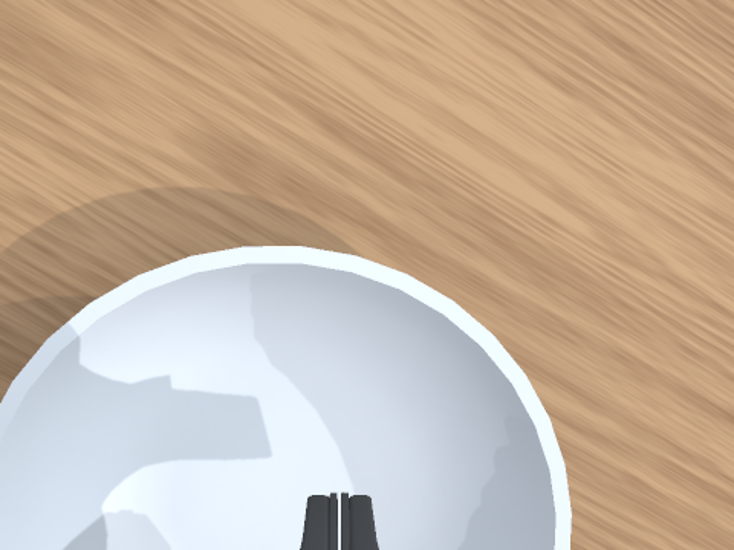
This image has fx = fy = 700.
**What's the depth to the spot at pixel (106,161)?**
~5.5 in

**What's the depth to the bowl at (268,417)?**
~5.8 in

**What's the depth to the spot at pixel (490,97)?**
~5.8 in

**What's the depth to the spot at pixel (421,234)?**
~5.9 in

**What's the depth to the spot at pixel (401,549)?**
~6.0 in

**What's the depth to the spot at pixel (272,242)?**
~5.8 in

